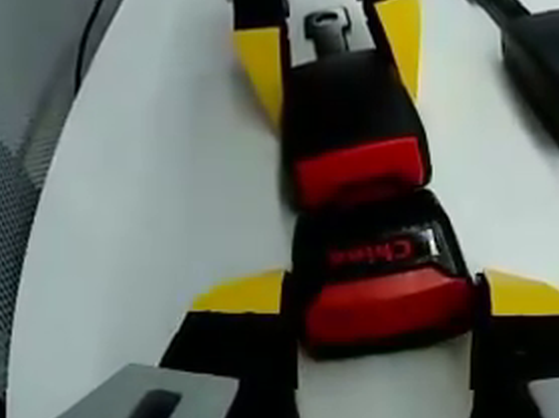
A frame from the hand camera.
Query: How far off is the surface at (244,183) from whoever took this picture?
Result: 0.186 m or so.
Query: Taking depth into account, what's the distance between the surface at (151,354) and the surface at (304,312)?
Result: Roughly 0.072 m in a straight line.
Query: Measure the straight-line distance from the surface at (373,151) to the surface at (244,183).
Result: roughly 0.068 m
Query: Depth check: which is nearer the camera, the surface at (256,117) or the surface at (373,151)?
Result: Going with the surface at (373,151).
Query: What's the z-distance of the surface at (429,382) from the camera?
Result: Estimated at 0.117 m.
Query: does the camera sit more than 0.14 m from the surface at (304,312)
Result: No.
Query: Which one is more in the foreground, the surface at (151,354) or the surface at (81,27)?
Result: Pretty sure it's the surface at (151,354).
